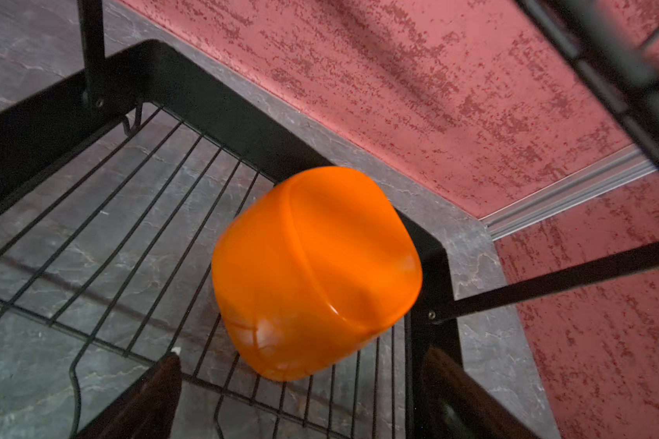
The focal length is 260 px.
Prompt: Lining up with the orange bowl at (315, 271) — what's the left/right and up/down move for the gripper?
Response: Right: 0.8 centimetres / up: 1.6 centimetres.

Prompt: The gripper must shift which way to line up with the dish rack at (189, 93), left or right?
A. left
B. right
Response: A

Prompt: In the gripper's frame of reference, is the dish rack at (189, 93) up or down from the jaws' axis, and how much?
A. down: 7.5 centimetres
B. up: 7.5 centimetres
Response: B

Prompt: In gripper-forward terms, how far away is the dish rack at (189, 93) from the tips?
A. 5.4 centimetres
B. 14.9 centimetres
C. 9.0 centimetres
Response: B

